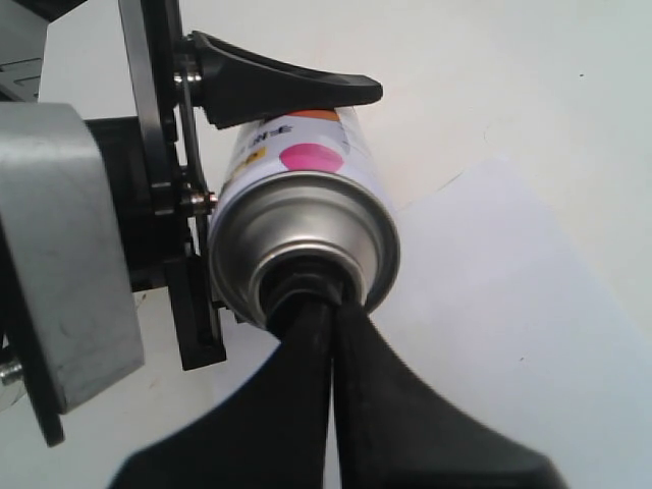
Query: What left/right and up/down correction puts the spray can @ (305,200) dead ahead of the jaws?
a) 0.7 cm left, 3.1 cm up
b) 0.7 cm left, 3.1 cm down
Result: a
